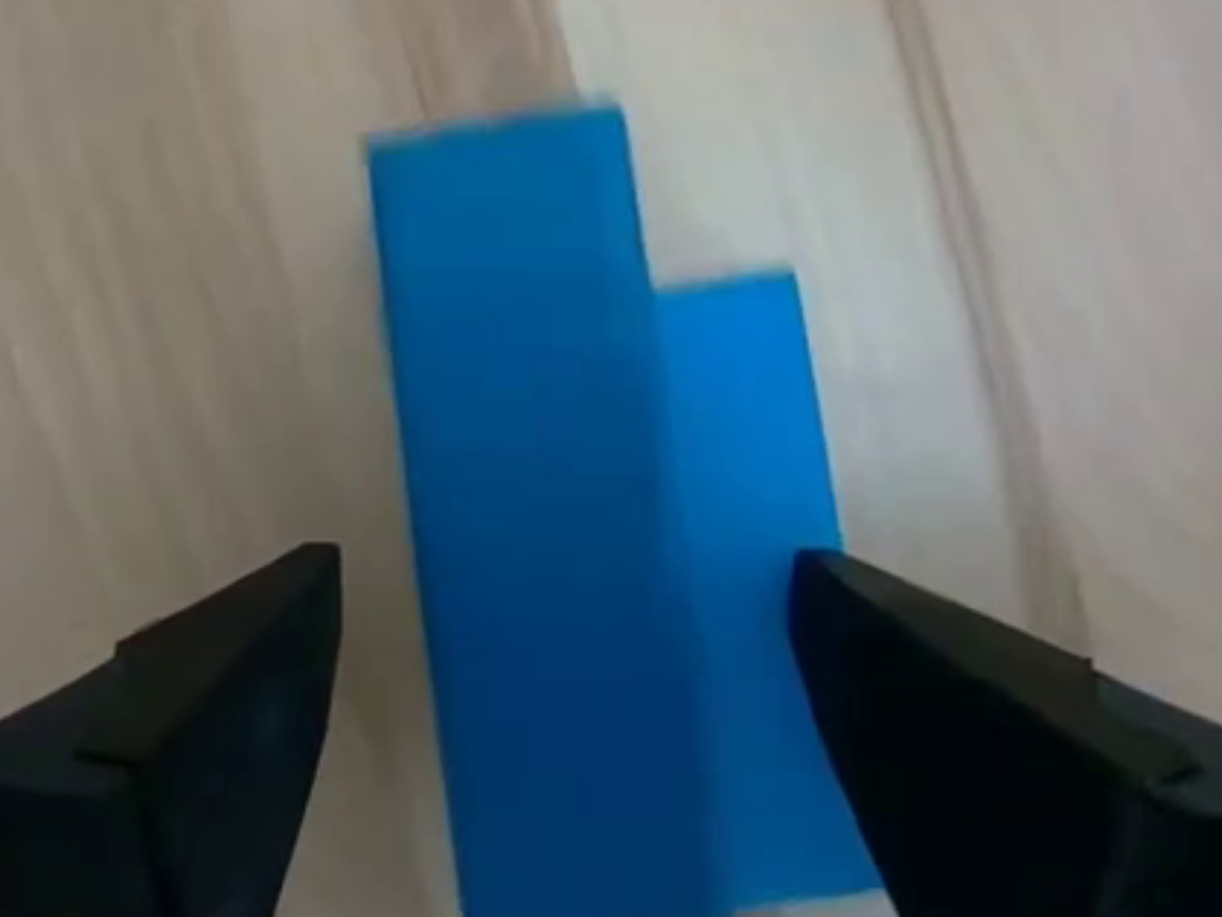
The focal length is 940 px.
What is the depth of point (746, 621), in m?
0.105
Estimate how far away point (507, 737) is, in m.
0.096
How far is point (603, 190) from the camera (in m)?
0.097
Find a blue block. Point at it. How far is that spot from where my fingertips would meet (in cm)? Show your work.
Where the fingertips would meet: at (582, 578), depth: about 10.9 cm
Blue block: at (507, 222), depth: about 9.8 cm
Ahead = object depth - fingertip depth = 9.8 - 10.9 = -1.1 cm
Right of the fingertips: about -0.9 cm
Down from the fingertips: about -3.9 cm
Total distance = sqrt(ahead^2 + right^2 + down^2) = sqrt((-1.1)^2 + (-0.9)^2 + (-3.9)^2) = 4.2 cm
